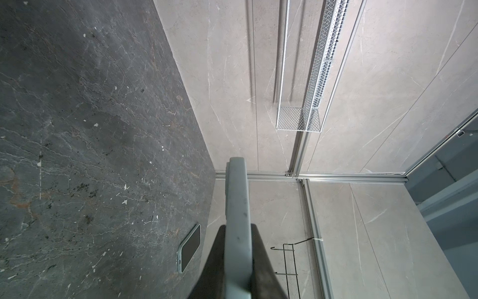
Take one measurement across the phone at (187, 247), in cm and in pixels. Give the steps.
Actual size ≈ 14.3 cm
Opposite edges: (178, 264), (200, 227)
Size in the image = √((200 − 178)² + (264 − 227)²) = 43 px
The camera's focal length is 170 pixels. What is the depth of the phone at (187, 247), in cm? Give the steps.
Depth = focal length × actual size / size in the image = 170 × 14.3 / 43 = 56.5 cm
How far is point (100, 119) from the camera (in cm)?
25.1
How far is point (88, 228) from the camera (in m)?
0.233
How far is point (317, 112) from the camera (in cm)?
53.8
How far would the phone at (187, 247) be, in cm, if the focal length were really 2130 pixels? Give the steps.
Depth = focal length × actual size / size in the image = 2130 × 14.3 / 43 = 708.3 cm
